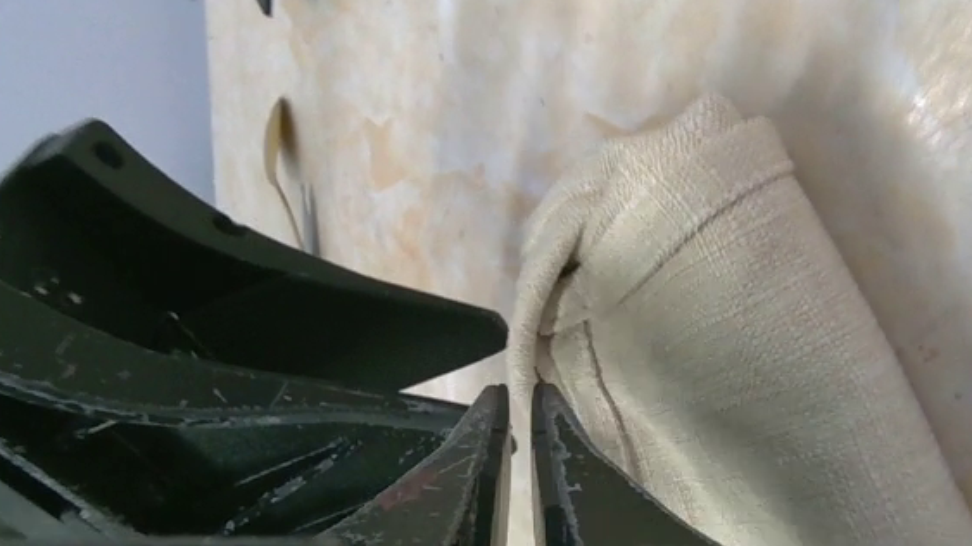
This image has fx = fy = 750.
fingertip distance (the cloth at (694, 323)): 4 cm
